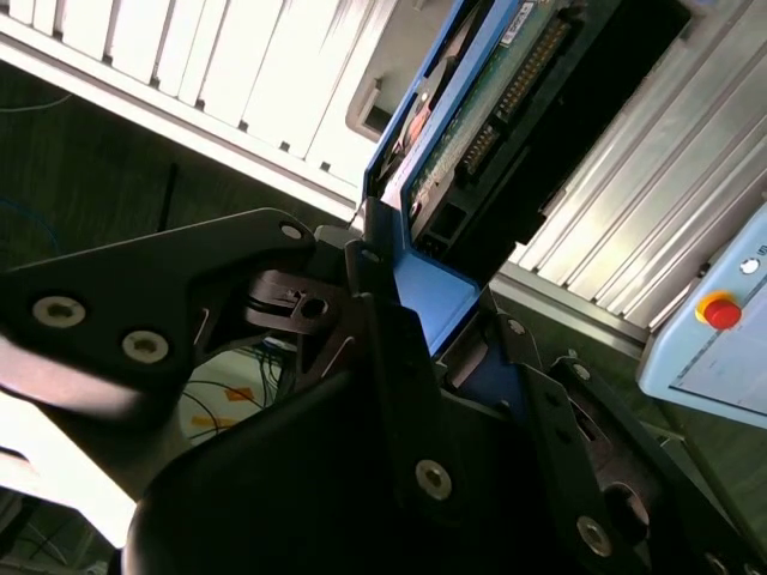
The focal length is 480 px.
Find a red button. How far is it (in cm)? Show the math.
Position in the image: (723, 312)
Edges: (722, 298), (722, 328)
Span in the image = 328 - 298 = 30 px
Physical span ≈ 2.9 cm
Depth = focal length × physical span / span in the image = 480 × 2.9 / 30 = 46.4 cm
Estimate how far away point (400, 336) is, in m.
0.090
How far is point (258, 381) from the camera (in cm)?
146.5
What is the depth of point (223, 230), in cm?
9.8
